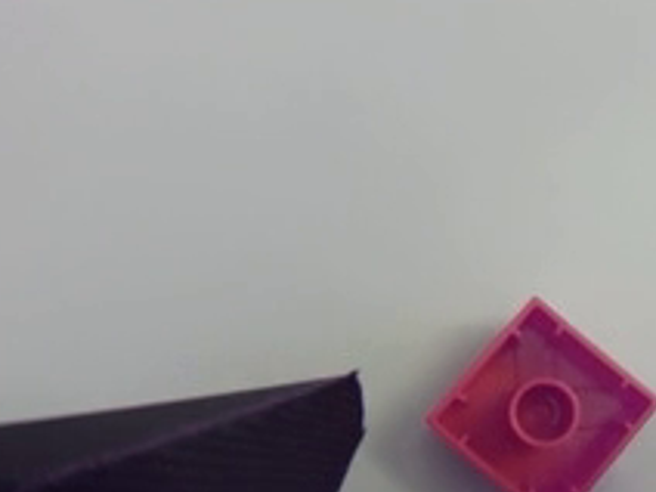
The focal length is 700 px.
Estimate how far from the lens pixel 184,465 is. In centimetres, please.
Pixel 184,465 sits about 7.6 cm away.
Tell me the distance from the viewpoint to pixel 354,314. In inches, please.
6.2 in.
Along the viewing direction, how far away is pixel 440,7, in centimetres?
Its depth is about 16.8 cm.
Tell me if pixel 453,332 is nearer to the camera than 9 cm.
Nope
